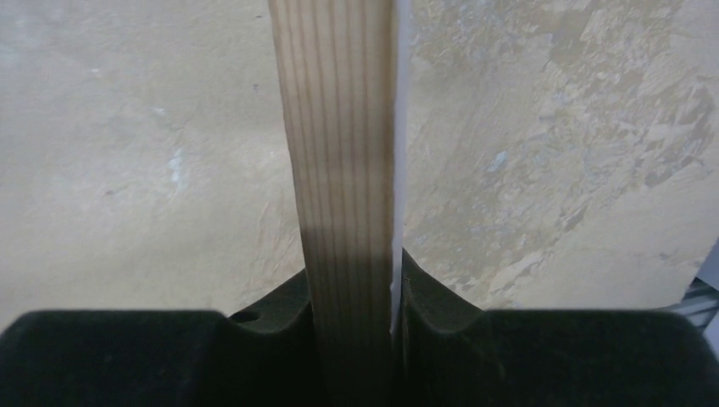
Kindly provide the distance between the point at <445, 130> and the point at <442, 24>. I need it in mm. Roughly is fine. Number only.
57
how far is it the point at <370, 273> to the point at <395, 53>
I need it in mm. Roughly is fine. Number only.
41
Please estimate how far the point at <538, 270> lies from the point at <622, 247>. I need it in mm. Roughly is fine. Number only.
82
